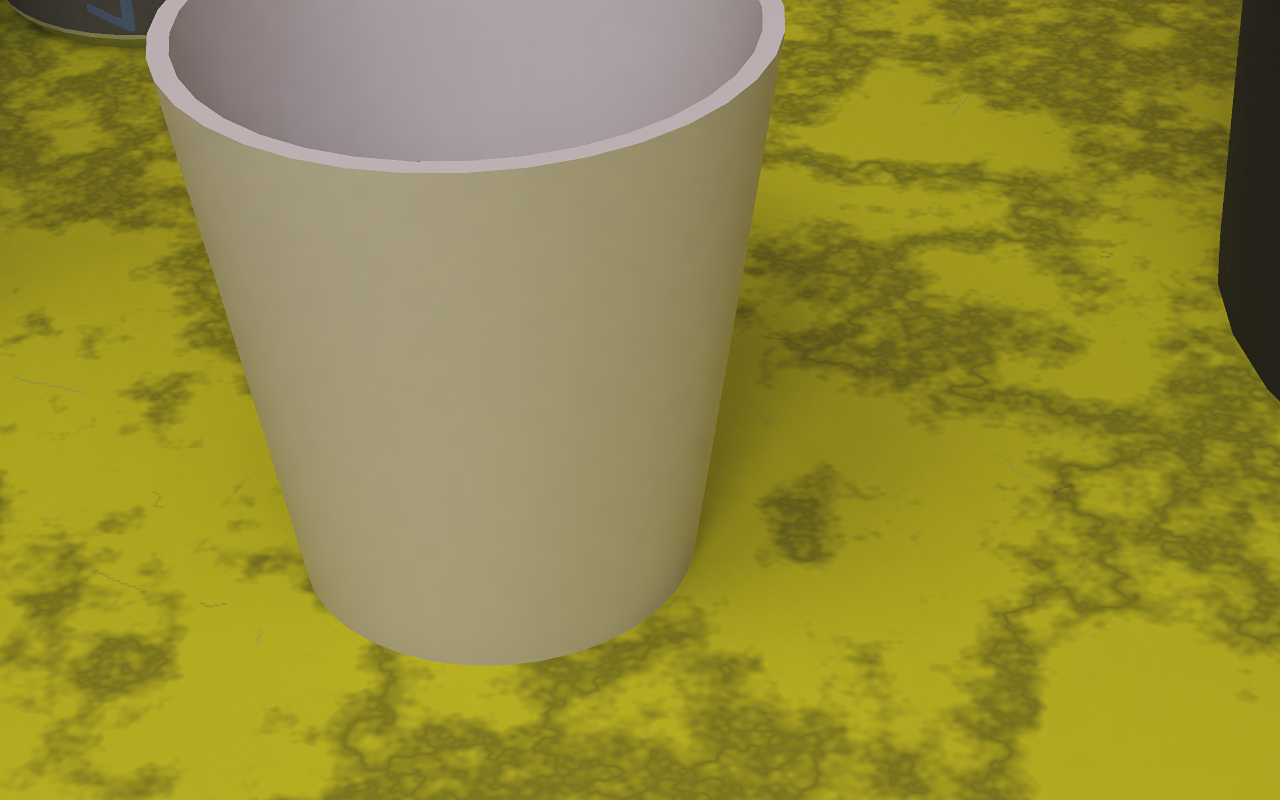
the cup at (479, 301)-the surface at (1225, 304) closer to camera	cup at (479, 301)
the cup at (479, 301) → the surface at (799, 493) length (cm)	9.5
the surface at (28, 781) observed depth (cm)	33.9
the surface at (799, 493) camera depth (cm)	39.1
